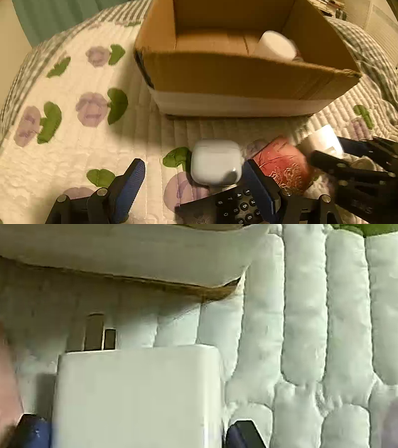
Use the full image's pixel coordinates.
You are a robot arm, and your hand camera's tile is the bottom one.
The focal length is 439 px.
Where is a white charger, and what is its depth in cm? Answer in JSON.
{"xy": [138, 434], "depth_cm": 10.5}
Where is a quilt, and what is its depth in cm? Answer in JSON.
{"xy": [387, 299], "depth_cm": 12.1}
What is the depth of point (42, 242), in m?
0.119
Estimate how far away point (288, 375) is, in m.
0.126
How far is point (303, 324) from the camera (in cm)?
13.1
